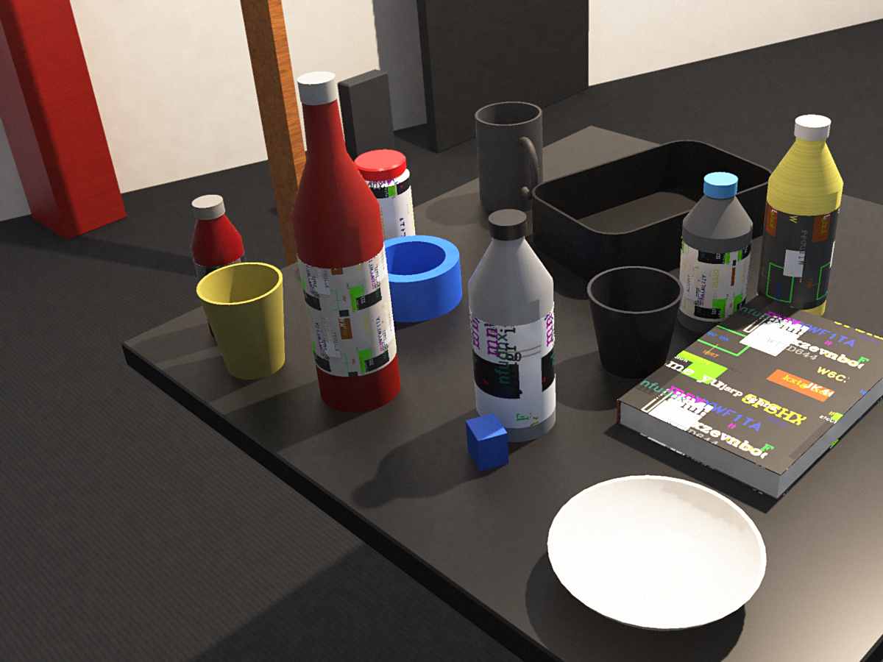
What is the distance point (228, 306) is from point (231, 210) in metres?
2.159

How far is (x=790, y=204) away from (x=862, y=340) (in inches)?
5.50

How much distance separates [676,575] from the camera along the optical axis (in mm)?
727

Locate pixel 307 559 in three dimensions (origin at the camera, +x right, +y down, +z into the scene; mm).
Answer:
(-233, 396, 1762)

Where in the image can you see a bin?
(635, 205)

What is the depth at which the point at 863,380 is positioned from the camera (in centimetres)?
86.9

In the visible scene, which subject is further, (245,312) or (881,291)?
(881,291)

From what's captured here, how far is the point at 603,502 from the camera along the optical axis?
2.529ft

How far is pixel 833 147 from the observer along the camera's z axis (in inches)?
121.38

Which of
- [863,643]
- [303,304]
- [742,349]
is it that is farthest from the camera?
[303,304]

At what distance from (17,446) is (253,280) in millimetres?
1333

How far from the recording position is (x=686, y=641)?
68.3 centimetres

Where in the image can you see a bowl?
(656, 552)

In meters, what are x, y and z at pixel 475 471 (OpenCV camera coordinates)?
(0.029, 0.117, 0.848)

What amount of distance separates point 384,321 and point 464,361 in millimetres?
121

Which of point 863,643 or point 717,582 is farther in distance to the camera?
point 717,582

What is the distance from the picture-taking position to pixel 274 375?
0.992m

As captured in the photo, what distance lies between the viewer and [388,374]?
3.042ft

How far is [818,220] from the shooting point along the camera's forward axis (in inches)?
37.07
